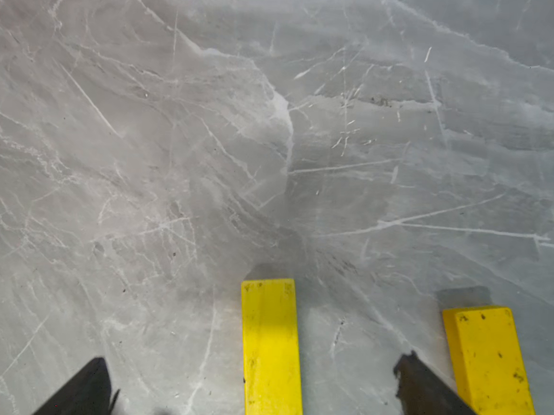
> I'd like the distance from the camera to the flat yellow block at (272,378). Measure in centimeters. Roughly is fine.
about 17 cm
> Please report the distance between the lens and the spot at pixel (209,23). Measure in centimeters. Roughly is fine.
about 22 cm
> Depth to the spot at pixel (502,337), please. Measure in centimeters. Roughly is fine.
about 18 cm
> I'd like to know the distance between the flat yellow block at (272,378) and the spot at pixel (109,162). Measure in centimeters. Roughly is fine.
about 15 cm
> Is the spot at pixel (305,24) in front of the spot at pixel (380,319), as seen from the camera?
no
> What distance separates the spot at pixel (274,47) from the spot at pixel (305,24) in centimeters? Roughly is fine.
about 3 cm
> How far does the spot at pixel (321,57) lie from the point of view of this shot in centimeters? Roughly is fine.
about 22 cm
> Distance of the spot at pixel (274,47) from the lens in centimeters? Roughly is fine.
about 22 cm
